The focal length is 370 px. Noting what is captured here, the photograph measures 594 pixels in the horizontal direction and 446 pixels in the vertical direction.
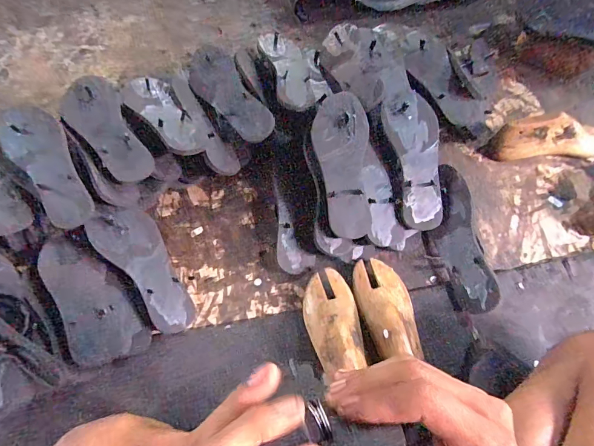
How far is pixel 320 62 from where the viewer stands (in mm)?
722

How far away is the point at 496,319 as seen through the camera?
52.1 centimetres

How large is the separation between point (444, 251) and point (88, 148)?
0.600 meters

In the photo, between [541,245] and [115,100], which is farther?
[115,100]

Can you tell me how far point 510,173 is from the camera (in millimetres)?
659

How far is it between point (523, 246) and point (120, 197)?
66.8 cm

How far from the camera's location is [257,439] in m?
0.180

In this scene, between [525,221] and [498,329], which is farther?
[525,221]

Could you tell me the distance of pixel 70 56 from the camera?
944 millimetres

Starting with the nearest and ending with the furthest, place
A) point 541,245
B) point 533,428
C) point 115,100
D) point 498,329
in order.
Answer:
point 533,428 < point 498,329 < point 541,245 < point 115,100

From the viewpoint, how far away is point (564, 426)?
371 mm

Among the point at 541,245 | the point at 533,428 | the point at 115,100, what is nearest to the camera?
the point at 533,428

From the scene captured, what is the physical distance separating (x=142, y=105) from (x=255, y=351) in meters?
0.459

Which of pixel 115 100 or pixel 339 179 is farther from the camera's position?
pixel 115 100

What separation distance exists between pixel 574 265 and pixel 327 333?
1.358 ft

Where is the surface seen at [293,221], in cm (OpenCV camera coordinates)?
(-0.5, -0.2, 61.6)

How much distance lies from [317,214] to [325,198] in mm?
29

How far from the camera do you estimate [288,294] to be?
2.015 feet

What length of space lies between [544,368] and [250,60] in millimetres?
658

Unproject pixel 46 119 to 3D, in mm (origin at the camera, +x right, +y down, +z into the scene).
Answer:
(-411, -170, 643)

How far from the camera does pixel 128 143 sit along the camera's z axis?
0.636 m

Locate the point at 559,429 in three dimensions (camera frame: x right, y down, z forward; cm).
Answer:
(27.6, 21.7, 37.2)

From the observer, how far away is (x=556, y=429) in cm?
37.3
